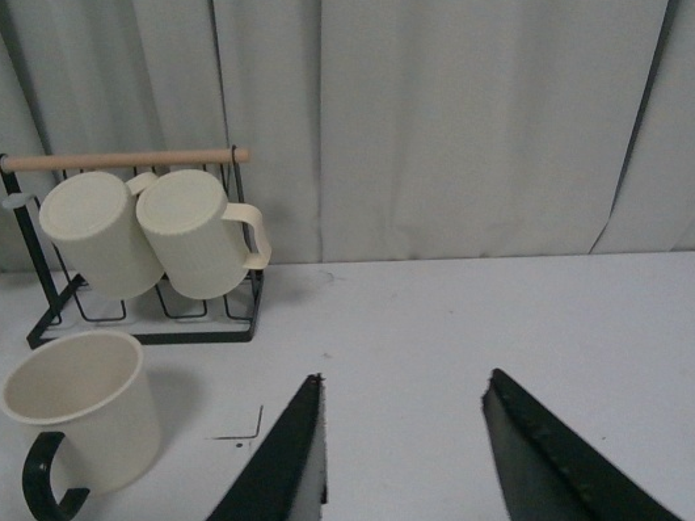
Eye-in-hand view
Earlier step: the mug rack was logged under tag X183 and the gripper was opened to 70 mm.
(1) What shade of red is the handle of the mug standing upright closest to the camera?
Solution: Black
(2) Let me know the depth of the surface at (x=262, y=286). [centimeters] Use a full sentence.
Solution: The surface at (x=262, y=286) lies at roughly 60.7 centimeters from the camera.
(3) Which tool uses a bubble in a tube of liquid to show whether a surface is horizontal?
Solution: A spirit level
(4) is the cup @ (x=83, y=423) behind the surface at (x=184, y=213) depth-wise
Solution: No.
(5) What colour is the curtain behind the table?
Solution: Grey
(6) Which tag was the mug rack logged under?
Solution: The mug rack was logged under tag X183.
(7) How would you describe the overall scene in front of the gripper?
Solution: Three pale mugs are on the left side of a white tabletop, two of them tilted on a dark wire rack and one standing upright nearer the camera. A light grey curtain hangs behind the table. Two dark gripper fingers reach in from the bottom of the view, with nothing between them.
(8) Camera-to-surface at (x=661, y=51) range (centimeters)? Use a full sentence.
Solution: The surface at (x=661, y=51) appears at a camera distance of 50.5 centimeters.
